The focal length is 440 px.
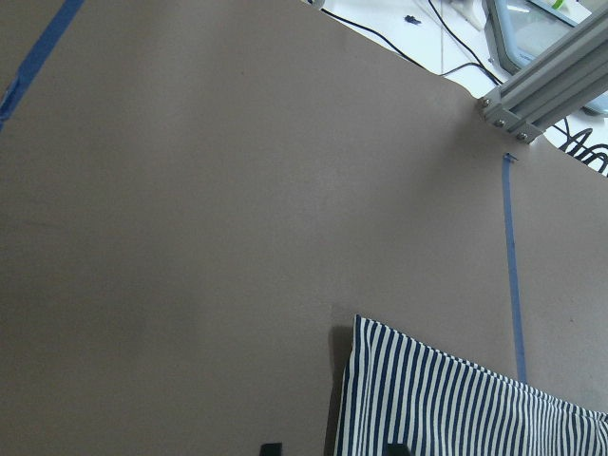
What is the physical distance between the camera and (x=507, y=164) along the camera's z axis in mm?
454

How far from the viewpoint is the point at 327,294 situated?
0.982 ft

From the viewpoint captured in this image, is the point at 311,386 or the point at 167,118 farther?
the point at 167,118

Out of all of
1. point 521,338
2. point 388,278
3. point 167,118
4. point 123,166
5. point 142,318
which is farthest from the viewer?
point 521,338

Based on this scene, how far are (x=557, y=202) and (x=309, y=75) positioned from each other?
0.299 metres

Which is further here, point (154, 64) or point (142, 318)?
point (154, 64)

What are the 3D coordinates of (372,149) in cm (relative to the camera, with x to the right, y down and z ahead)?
(5.8, -6.8, 37.3)

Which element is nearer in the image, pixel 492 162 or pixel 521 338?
pixel 521 338

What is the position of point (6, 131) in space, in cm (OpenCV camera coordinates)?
(-16.7, -5.5, 24.6)

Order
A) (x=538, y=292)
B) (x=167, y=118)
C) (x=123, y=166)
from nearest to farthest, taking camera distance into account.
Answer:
(x=123, y=166), (x=167, y=118), (x=538, y=292)

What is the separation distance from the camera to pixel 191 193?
0.927 ft

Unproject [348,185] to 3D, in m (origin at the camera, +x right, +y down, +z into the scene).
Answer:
(0.034, -0.035, 0.346)

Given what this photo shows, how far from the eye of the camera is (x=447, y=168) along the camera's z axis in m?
0.408

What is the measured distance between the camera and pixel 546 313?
39.3 cm

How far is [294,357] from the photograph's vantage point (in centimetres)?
27.2

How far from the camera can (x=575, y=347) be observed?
39.4 centimetres

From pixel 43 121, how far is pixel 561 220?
0.470 metres

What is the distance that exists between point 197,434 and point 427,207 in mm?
251

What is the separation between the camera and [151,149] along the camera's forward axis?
0.281 m

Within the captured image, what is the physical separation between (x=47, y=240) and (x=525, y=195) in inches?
16.60

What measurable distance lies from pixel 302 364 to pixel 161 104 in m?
0.194

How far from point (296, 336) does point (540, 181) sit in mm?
340

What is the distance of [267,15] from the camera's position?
37.8 cm
